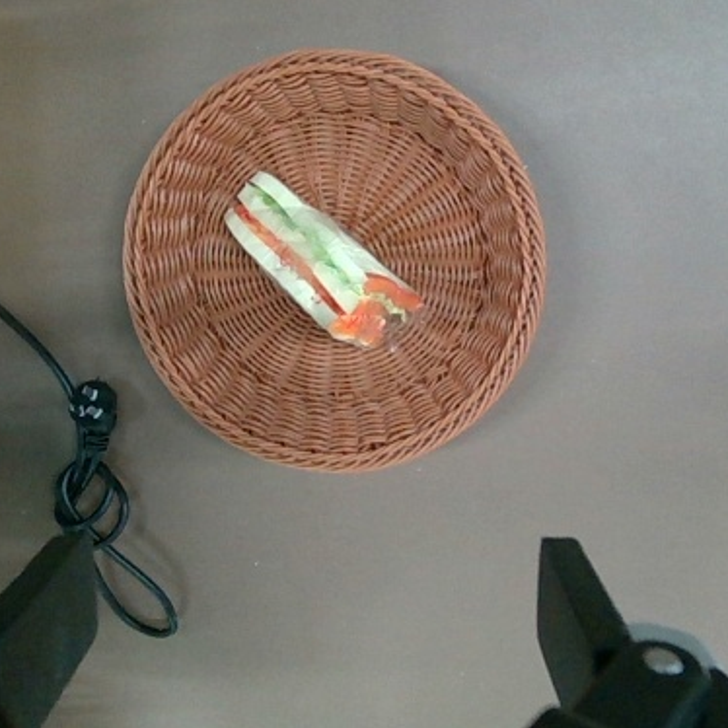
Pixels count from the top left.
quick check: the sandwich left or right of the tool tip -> left
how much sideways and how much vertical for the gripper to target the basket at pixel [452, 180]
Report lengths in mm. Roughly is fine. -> 67 to the right, then 78 up
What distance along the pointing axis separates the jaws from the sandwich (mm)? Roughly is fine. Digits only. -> 310
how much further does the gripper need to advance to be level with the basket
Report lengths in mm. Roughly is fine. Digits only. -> 400
